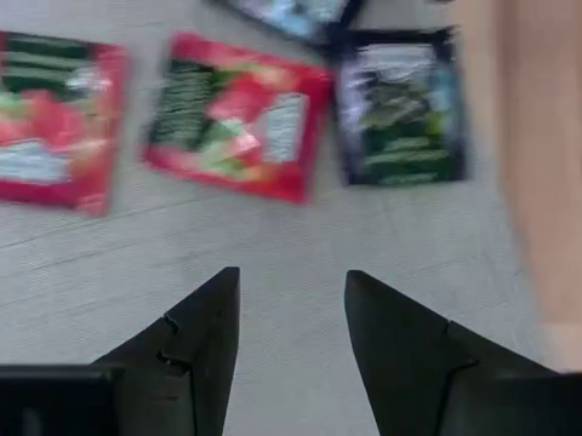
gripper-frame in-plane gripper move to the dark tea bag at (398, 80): 2.0 inches to the right / 2.2 inches up
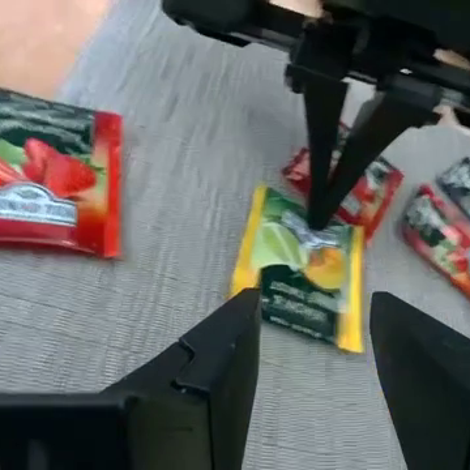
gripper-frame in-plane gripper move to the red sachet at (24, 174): 4.4 inches to the left / 0.9 inches up
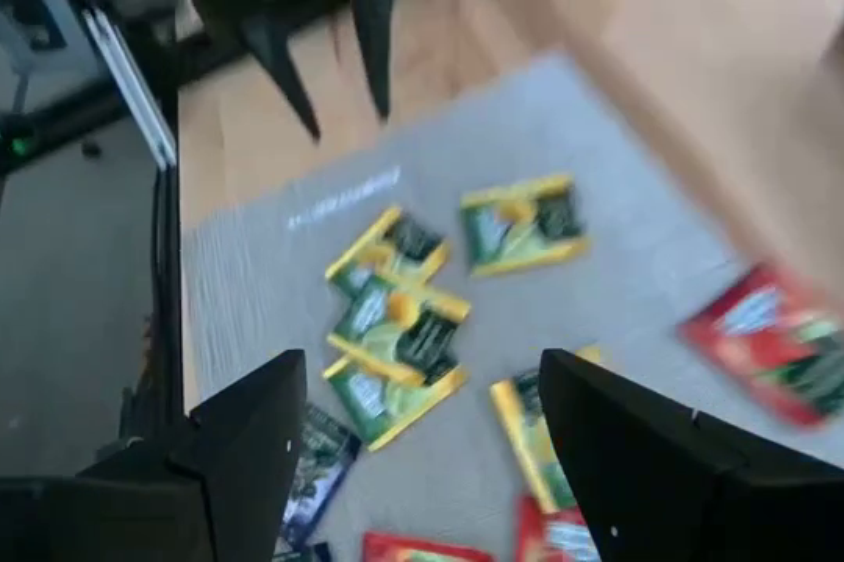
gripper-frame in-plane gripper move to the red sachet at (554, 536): 3.1 inches to the right / 6.2 inches down
